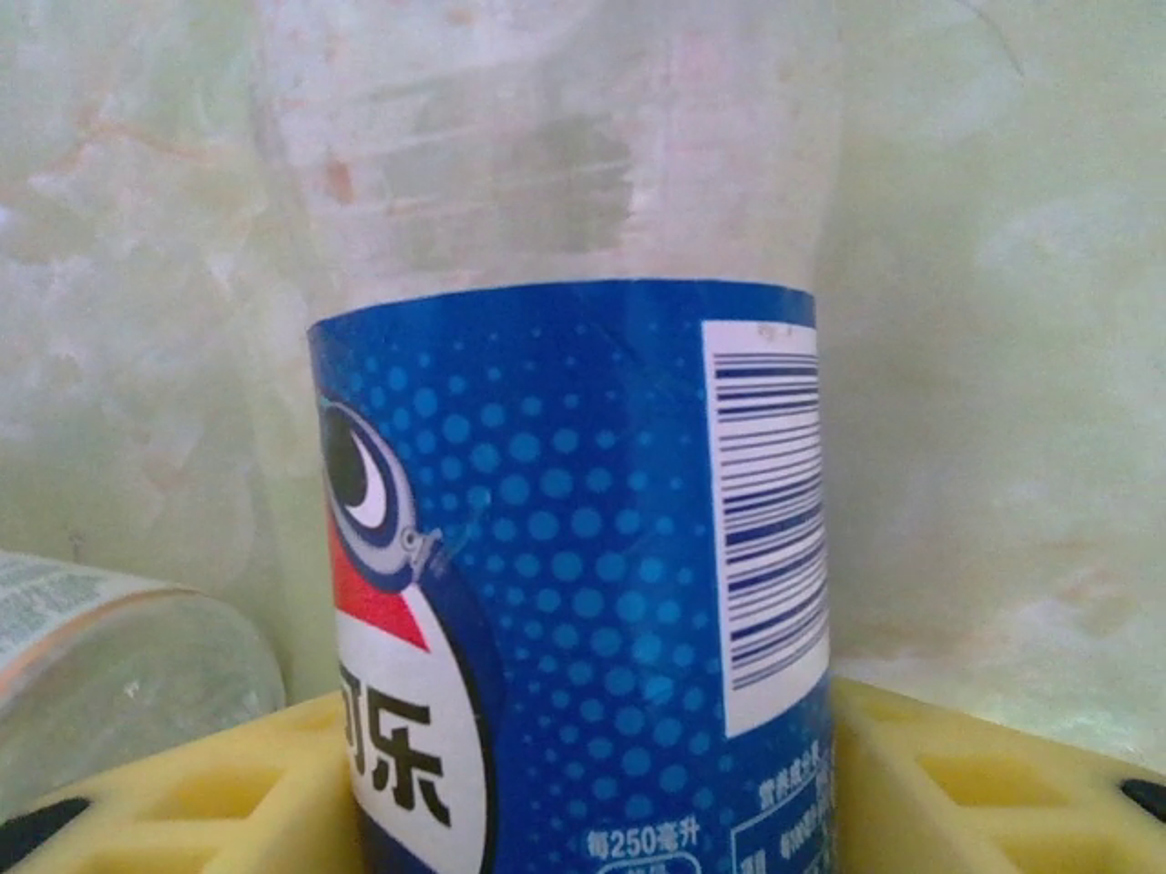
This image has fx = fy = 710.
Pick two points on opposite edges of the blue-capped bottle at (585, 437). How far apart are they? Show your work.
Physical span ≈ 4.8 cm
Edges: (323, 437), (817, 437)
Span in the image = 817 - 323 = 494 px
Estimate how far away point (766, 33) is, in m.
0.101
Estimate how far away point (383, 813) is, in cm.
6.7
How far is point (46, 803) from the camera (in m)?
0.064
